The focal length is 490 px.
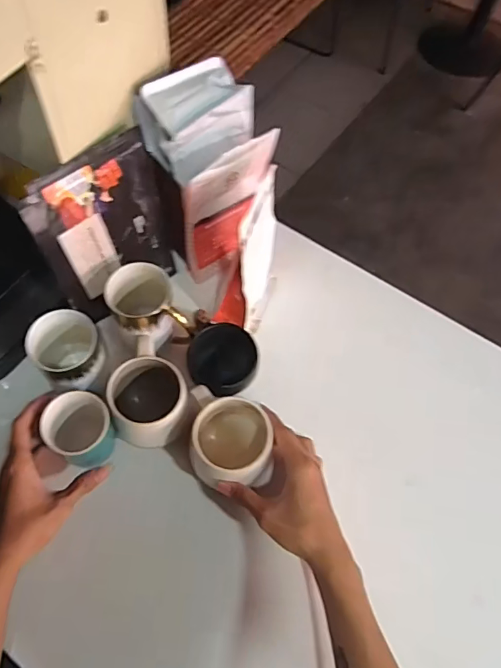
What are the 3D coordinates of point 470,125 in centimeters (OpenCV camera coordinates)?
(81.9, -78.6, 193.7)

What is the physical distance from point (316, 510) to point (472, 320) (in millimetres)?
1562

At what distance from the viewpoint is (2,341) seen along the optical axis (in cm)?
55.4

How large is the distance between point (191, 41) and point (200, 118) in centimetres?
133.7

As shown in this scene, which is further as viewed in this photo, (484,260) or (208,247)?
(484,260)

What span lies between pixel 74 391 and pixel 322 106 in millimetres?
1908

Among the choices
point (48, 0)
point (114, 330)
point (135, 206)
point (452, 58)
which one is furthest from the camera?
point (452, 58)

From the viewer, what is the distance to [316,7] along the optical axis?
1.821 metres

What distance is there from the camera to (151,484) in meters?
0.509

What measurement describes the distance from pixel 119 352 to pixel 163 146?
243 millimetres

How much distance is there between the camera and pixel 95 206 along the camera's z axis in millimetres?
508

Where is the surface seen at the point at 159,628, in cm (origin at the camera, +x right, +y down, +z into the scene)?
(-8.6, 27.6, 45.5)

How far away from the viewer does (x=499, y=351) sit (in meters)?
0.614

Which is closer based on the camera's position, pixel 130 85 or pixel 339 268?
pixel 130 85

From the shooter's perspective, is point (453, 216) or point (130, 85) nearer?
point (130, 85)

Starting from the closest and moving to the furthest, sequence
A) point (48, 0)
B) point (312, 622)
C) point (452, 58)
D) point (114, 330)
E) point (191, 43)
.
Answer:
point (48, 0)
point (312, 622)
point (114, 330)
point (191, 43)
point (452, 58)

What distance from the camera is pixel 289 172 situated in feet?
6.860

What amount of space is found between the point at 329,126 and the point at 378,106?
8.36 inches

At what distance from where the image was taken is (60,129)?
437 millimetres

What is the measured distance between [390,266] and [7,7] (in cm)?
167.0

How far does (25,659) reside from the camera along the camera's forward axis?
42.7 cm

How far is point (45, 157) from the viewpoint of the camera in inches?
20.40

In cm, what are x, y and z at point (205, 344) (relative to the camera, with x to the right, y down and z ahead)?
(-5.5, 1.2, 59.0)
